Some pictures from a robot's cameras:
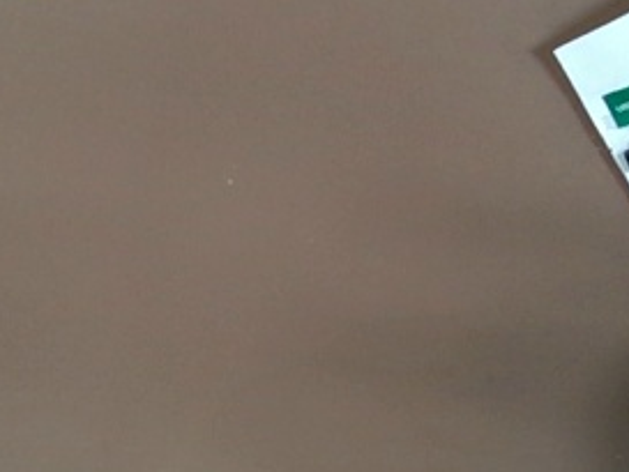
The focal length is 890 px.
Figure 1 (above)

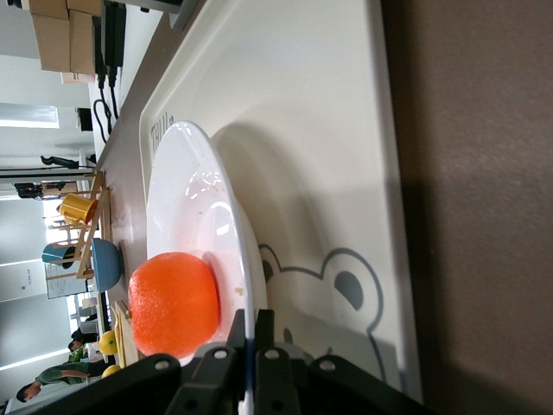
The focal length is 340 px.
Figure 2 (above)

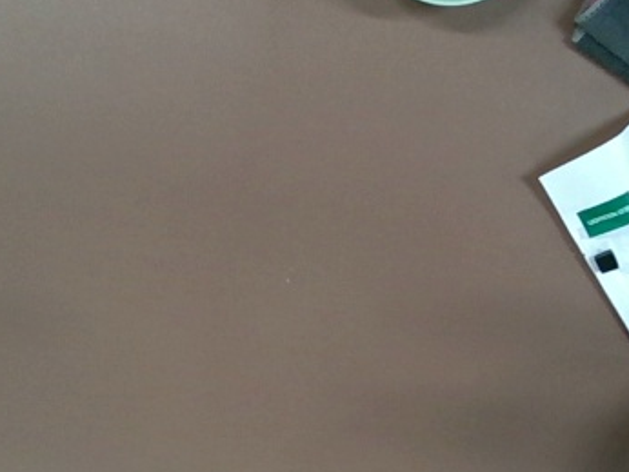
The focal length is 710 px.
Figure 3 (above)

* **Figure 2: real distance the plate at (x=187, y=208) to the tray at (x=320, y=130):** 15.0 cm
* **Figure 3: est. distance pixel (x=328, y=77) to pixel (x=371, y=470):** 32.8 cm
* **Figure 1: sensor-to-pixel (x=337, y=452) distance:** 61.6 cm
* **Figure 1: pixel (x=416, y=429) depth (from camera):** 61.3 cm
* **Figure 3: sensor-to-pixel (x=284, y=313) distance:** 56.8 cm
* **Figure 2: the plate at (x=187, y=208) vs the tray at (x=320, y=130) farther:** the plate
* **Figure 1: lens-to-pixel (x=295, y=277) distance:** 57.6 cm
